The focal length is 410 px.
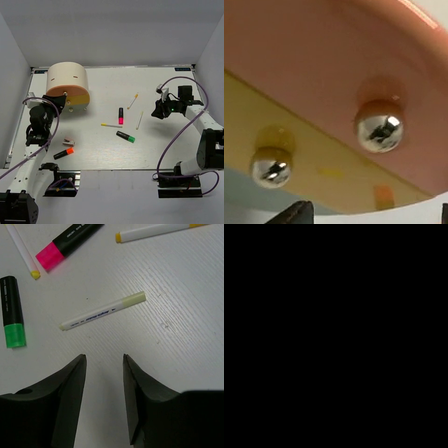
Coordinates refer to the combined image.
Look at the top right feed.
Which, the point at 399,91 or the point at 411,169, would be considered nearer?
the point at 399,91

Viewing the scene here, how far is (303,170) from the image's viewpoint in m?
0.242

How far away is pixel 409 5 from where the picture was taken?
142mm

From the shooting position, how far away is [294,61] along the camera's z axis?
16.6 cm

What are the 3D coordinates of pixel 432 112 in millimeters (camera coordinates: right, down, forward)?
(44, 0, 182)

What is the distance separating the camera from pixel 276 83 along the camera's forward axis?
0.584ft

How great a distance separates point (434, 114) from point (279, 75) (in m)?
0.070

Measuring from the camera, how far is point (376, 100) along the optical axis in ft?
0.582

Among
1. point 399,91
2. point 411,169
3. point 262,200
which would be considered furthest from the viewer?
point 262,200

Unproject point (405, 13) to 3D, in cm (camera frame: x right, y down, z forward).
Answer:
(2.4, -3.4, 14.5)

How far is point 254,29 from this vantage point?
0.154 meters

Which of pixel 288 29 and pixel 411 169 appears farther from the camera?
pixel 411 169

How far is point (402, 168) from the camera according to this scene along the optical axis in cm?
22.8

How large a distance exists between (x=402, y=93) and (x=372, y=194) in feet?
0.356

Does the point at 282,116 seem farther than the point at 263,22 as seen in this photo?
Yes

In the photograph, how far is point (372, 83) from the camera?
17.1 cm

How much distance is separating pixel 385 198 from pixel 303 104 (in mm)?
110

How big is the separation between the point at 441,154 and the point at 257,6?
0.120 metres

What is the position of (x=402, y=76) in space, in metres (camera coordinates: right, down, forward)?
(0.028, -0.014, 0.167)

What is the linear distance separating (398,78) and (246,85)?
0.065 meters

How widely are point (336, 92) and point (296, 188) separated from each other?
11.0 cm

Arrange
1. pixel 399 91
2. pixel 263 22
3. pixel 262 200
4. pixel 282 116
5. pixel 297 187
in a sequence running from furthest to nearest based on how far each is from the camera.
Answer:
pixel 262 200 > pixel 297 187 > pixel 282 116 > pixel 399 91 > pixel 263 22

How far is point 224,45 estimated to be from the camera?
0.537 feet
